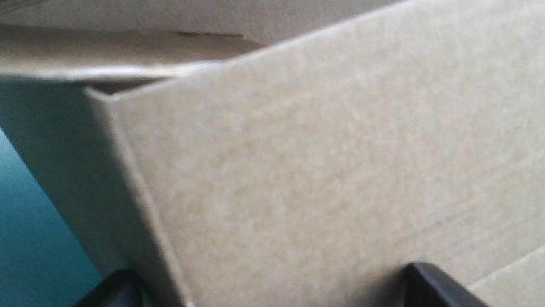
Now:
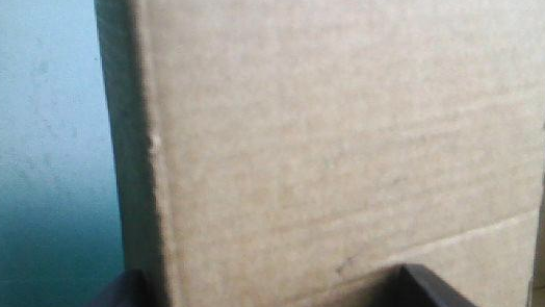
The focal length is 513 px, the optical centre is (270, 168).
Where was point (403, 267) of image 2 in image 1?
on the gripper
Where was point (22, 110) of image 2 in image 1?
out of view
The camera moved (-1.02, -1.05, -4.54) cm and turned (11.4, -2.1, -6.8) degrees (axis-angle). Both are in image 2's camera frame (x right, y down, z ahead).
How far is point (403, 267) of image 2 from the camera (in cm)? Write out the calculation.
Same point in image 1: it moves with the camera, so can't triangulate
Estimated depth ≈ 11.4 cm
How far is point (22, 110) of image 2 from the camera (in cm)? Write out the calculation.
Same point in image 1: out of view, so can't triangulate
Estimated depth ≈ 32.7 cm
